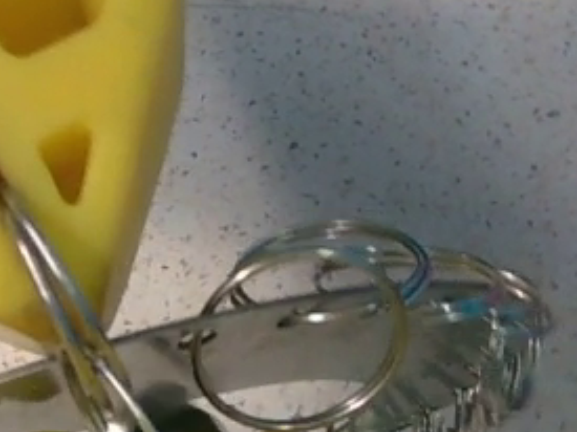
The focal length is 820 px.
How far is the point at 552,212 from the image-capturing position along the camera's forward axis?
0.323 m

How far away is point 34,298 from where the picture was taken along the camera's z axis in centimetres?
6.6

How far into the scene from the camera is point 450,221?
31.9 cm

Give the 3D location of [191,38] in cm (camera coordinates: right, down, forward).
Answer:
(-4.4, -8.0, 36.7)

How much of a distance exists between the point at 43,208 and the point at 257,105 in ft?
0.932

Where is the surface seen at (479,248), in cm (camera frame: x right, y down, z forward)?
(6.8, 1.1, 31.3)

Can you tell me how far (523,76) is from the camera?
0.360 m

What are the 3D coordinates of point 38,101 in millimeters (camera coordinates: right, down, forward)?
(-21, -9, 65)

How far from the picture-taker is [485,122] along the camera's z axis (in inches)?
13.62

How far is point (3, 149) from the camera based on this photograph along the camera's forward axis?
0.065 m

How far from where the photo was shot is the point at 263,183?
1.065 ft

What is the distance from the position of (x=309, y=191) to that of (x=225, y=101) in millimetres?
57

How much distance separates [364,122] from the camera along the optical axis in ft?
1.127

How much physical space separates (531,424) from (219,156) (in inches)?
5.78

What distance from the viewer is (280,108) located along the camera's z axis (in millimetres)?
346
